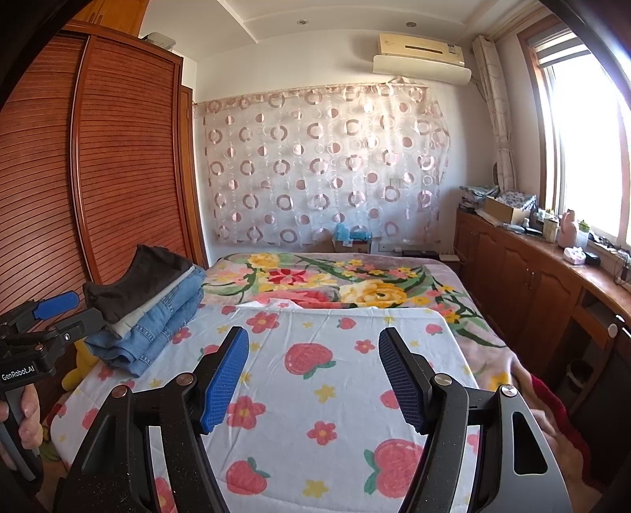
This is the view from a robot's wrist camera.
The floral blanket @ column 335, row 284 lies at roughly 1.2 m from the camera.
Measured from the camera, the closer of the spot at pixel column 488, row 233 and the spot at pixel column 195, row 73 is the spot at pixel column 488, row 233.
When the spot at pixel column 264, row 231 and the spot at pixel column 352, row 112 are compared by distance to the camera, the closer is the spot at pixel column 352, row 112.
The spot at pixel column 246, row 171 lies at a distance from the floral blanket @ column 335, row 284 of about 1.4 m.
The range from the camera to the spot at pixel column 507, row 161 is 1.3 m.
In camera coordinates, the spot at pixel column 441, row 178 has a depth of 1.7 m.
